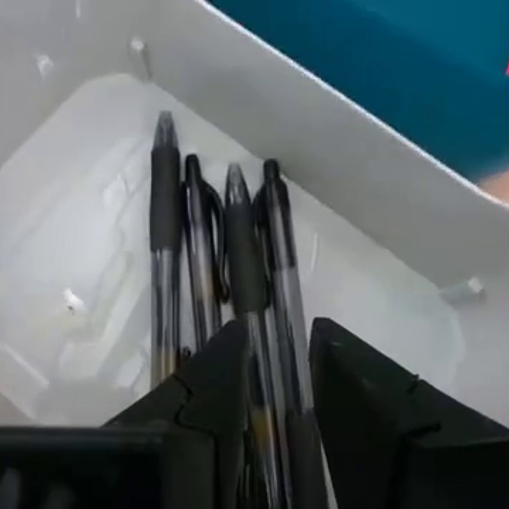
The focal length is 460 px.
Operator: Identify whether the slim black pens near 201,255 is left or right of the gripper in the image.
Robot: left
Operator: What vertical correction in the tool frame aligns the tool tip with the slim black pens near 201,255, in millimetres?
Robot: up 2 mm
